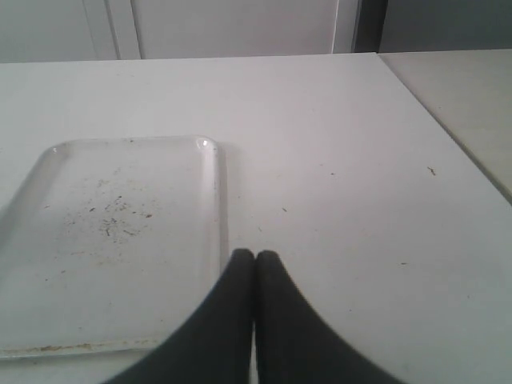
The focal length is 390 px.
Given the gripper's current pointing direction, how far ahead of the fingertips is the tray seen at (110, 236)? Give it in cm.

20.6 centimetres.

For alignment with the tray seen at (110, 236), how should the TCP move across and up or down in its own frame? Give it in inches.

4.8 inches left; 3.9 inches down.

